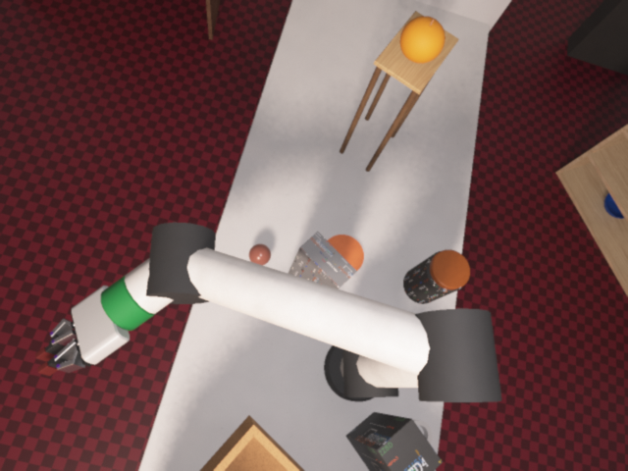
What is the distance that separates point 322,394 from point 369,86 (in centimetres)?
55.6

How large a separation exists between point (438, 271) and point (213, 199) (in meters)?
0.99

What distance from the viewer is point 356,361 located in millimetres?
722

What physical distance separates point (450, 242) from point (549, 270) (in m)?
0.96

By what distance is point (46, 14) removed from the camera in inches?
67.05

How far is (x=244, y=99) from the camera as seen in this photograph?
1.73m

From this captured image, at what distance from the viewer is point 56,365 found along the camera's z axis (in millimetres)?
619

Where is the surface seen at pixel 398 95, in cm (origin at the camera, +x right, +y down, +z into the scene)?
(20.1, -33.1, 107.1)

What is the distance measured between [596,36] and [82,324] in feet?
7.37

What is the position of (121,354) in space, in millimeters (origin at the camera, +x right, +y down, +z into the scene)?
(-587, 363, 1376)

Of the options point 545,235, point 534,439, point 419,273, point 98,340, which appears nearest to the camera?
point 98,340

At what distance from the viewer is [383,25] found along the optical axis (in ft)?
3.71

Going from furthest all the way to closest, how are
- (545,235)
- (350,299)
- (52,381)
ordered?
(545,235) → (52,381) → (350,299)

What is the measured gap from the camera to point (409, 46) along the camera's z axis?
0.68 meters

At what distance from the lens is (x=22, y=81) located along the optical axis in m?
1.60

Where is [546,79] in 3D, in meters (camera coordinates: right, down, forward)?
(1.029, -0.690, 2.007)

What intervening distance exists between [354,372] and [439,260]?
24.4 cm

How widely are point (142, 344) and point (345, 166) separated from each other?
0.87 meters

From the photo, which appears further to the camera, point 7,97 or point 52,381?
point 7,97

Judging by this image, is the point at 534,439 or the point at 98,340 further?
the point at 534,439

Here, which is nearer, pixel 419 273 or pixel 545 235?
pixel 419 273

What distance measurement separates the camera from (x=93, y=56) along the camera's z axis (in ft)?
5.51

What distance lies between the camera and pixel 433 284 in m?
0.80
